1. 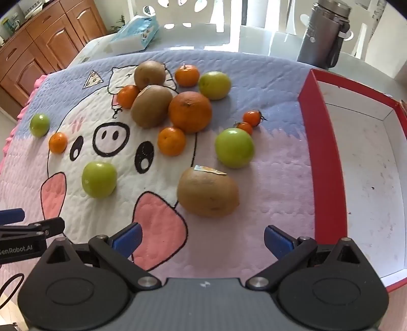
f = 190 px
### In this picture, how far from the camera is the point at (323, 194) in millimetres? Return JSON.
{"result_mm": 189}

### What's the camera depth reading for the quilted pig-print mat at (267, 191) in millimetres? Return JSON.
{"result_mm": 222}

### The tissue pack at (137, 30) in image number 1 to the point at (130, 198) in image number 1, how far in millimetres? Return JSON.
{"result_mm": 406}

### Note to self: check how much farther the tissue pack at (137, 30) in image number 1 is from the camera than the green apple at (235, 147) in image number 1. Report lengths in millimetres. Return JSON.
{"result_mm": 128}

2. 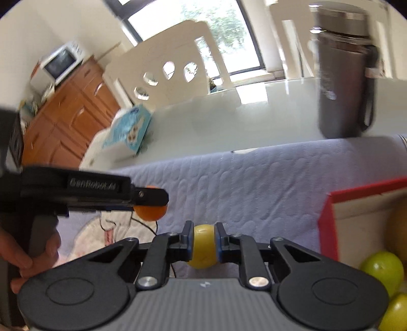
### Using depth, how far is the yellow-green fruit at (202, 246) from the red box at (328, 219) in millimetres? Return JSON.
{"result_mm": 110}

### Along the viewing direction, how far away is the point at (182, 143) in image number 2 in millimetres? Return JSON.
{"result_mm": 360}

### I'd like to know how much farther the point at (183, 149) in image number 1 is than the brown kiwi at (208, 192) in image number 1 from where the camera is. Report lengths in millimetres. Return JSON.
{"result_mm": 54}

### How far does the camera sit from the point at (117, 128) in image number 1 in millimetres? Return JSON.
{"result_mm": 265}

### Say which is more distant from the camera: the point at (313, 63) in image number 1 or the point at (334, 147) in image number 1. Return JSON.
{"result": "point at (313, 63) in image number 1"}

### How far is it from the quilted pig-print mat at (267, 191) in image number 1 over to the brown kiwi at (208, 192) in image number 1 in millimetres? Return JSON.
{"result_mm": 83}

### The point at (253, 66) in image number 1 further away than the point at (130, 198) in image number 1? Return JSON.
{"result": true}

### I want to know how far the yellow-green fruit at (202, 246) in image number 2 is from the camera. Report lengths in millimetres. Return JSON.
{"result_mm": 164}

